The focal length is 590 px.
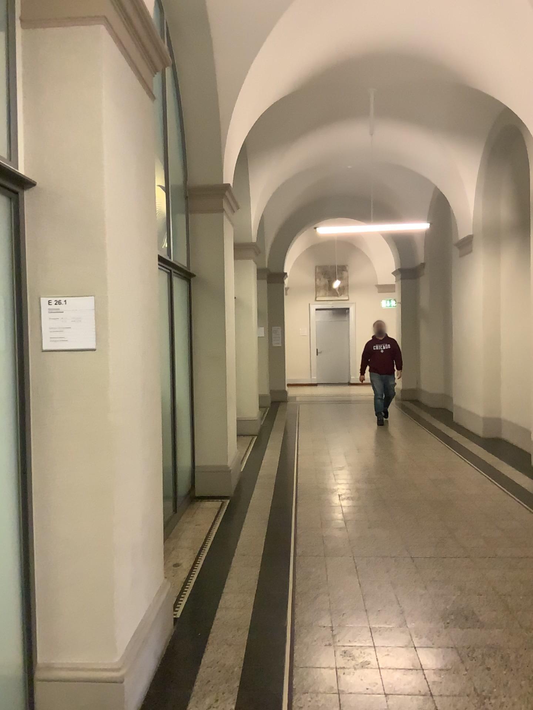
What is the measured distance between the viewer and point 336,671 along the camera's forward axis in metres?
2.73

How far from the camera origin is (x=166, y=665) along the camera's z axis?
2811 millimetres

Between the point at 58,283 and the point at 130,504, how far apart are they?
1.02 metres

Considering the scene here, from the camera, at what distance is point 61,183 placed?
230 centimetres

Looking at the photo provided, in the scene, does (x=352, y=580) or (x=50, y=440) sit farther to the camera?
(x=352, y=580)

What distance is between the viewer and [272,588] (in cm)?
360

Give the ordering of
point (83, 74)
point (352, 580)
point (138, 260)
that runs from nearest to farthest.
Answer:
point (83, 74)
point (138, 260)
point (352, 580)

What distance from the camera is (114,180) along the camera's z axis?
7.78 ft

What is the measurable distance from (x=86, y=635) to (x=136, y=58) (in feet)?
8.22

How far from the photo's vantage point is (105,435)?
7.54ft

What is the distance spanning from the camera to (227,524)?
15.8 feet

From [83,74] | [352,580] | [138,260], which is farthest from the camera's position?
[352,580]

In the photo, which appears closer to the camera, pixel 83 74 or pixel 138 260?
pixel 83 74

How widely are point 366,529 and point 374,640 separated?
1.67 m

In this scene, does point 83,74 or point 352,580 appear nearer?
point 83,74

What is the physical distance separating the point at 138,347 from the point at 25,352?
1.93 feet

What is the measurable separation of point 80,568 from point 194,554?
1.90 metres

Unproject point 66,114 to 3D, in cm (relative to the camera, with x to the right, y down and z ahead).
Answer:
(-77, -91, 229)

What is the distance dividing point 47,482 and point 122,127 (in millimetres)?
1539

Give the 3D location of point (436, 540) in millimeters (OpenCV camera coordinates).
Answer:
(1263, 1436, 4375)

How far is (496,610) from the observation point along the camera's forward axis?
10.8 ft

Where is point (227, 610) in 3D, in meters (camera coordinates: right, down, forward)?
(-0.21, 1.48, 3.33)

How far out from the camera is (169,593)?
3.44m
